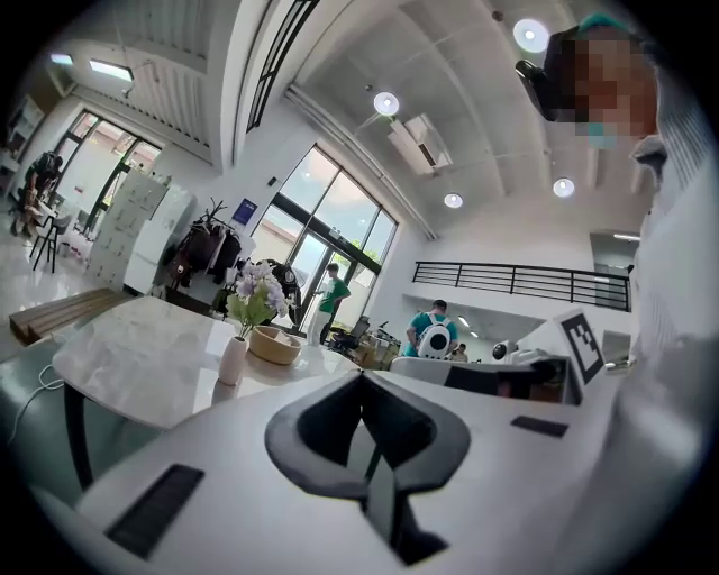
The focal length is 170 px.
Let me check the distance from pixel column 260, row 193 to pixel column 412, row 135. In feet, please. No need to be exact.
Answer:
12 feet
Let me check the distance from pixel column 379, row 294 to pixel column 499, row 266. In feet, please. No need to be exact.
Answer:
11 feet
Let me check the distance from pixel column 311, row 283 to pixel column 474, row 257. In feet, please. No need to be exact.
Answer:
15 feet
So how far away from us is pixel column 370, row 270 in this picture (feet)? No need to be exact.
Answer:
16 feet
How much more distant from the viewpoint is pixel column 379, row 294 than pixel column 412, row 135 (feet)? No need to be exact.
Answer:
6 feet
Which one is deeper in the image, pixel column 474, row 257 or pixel column 499, row 266?
Answer:
pixel column 474, row 257
I'd like the distance from the camera to pixel column 311, row 283. In feet, please. No need to be exact.
Answer:
13 feet
